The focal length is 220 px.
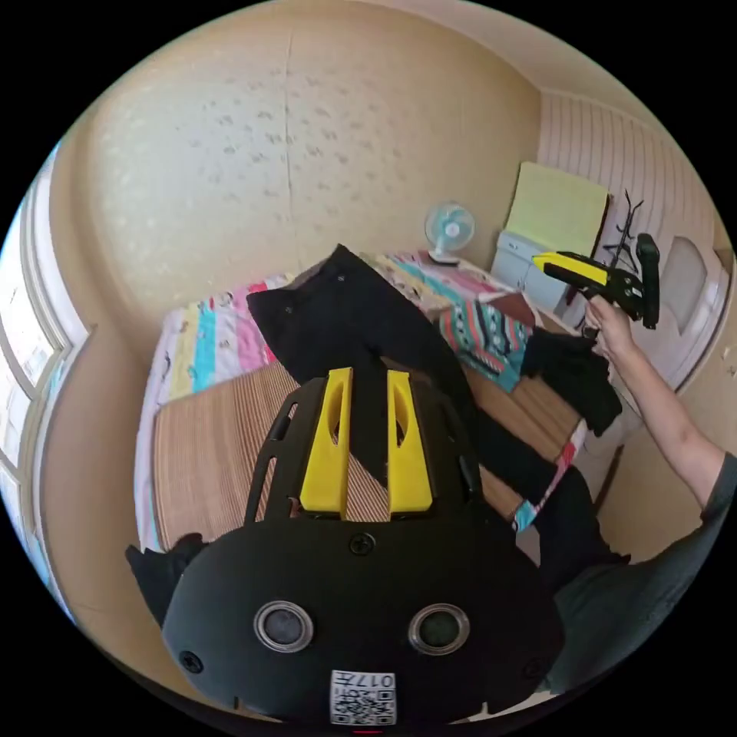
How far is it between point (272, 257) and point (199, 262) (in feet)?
1.750

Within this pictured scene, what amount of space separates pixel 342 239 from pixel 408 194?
0.720 meters

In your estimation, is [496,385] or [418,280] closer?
[496,385]

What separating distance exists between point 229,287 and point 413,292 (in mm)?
1310

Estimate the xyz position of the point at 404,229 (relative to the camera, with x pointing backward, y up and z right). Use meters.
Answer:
(-1.667, 1.309, 0.299)

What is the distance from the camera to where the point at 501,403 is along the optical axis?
2.554 ft

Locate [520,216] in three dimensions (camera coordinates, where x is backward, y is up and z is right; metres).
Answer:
(-1.816, 1.936, 1.813)

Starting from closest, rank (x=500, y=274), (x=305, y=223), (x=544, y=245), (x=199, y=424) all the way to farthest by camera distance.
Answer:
(x=199, y=424), (x=305, y=223), (x=544, y=245), (x=500, y=274)

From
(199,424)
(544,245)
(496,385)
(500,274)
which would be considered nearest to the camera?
(199,424)

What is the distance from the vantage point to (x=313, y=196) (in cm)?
117.1

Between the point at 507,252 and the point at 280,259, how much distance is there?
248.4 cm

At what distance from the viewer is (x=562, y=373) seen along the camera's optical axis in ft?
2.650

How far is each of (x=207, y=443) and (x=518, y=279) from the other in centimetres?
309.6

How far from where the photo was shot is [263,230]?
117.8cm

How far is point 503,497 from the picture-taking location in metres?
0.535

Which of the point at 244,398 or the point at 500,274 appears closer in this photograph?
the point at 244,398

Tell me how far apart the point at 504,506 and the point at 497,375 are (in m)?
0.546

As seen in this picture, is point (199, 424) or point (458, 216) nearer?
point (199, 424)

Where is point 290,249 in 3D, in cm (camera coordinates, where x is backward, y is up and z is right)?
(-136.6, 92.7, -59.5)

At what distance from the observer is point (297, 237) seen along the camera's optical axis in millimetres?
1331

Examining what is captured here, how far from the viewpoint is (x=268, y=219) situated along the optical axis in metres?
1.143

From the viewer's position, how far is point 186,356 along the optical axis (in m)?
0.870

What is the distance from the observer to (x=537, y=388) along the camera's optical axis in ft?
2.740
